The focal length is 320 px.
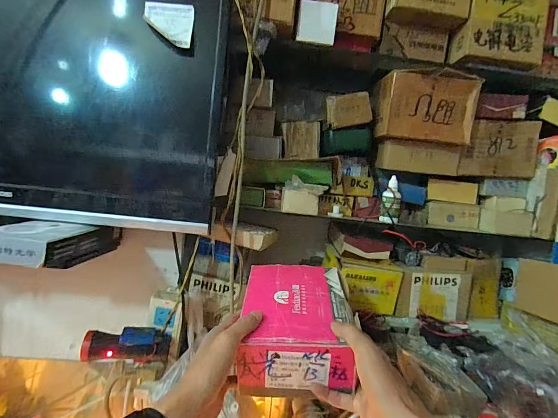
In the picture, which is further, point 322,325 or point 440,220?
point 440,220

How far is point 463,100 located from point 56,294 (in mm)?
841

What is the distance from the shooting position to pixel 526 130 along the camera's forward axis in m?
0.64

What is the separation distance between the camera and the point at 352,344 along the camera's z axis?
37.9cm

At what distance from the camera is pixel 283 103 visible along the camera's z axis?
0.67 m

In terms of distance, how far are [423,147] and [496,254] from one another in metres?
0.32

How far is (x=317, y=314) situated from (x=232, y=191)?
0.24 m

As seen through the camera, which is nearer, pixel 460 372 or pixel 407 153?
pixel 460 372

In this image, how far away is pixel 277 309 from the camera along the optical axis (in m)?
0.45

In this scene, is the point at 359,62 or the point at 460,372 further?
the point at 359,62

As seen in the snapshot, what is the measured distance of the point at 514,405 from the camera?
0.48 m

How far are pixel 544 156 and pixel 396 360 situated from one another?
492mm

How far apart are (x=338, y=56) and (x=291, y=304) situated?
1.625ft

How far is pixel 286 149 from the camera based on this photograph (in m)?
0.68

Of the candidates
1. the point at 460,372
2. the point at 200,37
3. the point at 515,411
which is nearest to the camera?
the point at 515,411

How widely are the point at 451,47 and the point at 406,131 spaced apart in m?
0.22

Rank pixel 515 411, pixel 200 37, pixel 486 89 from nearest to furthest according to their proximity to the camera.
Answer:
pixel 515 411 < pixel 486 89 < pixel 200 37

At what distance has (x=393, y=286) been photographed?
25.59 inches

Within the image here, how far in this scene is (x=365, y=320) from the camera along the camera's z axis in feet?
1.95

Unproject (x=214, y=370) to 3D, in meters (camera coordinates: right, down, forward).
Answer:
(-0.069, 0.174, 0.348)

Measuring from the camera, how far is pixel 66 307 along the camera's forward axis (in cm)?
62.7

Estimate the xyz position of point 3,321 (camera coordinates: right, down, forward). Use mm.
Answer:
(-514, 211, 610)

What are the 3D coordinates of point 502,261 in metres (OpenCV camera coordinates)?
(0.504, 0.118, 0.724)
